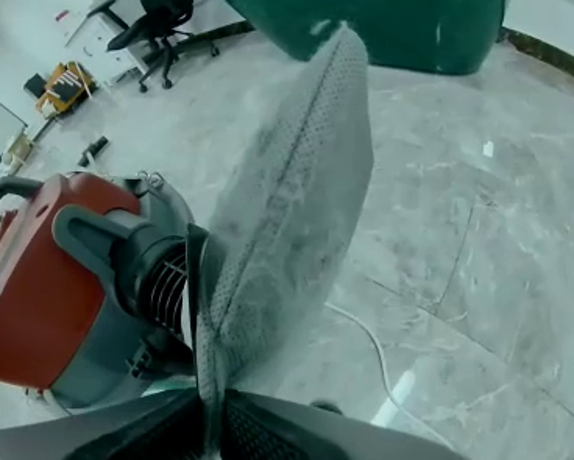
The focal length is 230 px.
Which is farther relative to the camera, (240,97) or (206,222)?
(240,97)

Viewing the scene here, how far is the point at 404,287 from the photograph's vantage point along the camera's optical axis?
45.7 cm

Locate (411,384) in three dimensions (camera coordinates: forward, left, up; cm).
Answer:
(36.1, -23.5, -25.1)

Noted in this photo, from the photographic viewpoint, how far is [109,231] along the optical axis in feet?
0.357

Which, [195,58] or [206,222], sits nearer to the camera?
[206,222]

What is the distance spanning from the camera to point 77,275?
0.103 metres

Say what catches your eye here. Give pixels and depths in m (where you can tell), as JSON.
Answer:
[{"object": "flat grey fabric bag", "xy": [290, 175]}, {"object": "round red vacuum cleaner", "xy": [30, 287], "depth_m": 0.078}]

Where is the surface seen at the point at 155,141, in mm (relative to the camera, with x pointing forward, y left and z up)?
(1024, 607, 463)

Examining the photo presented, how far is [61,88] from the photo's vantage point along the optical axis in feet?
7.671

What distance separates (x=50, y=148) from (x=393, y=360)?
3834 millimetres

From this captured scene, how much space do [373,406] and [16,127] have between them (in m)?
7.013

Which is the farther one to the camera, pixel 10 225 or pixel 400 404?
pixel 400 404

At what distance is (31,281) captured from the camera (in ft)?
0.261

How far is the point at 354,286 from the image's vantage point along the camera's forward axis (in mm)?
476

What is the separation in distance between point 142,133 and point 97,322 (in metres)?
1.351

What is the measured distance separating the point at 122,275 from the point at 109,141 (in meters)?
1.684

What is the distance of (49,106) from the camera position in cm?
248.5

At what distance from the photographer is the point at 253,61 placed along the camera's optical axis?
119.1 centimetres
